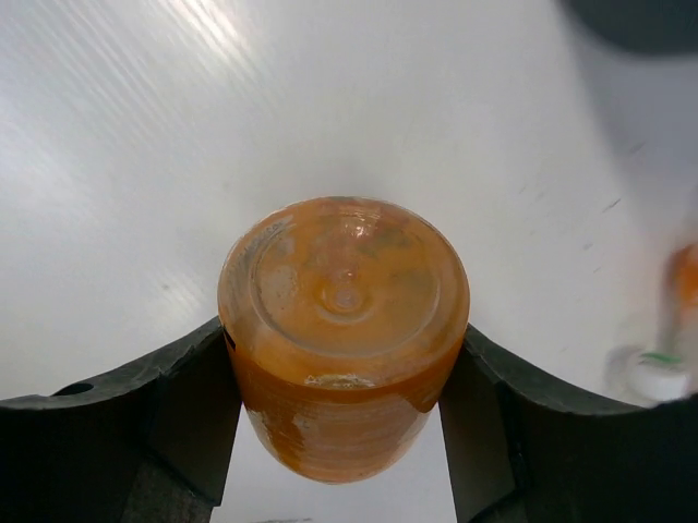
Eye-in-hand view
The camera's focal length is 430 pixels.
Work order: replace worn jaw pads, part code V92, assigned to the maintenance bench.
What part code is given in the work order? Part code V92
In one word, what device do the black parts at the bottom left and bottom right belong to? Gripper
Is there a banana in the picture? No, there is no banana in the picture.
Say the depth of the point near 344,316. The point near 344,316 sits about 10.3 centimeters away.
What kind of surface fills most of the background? A smooth, whitish surface
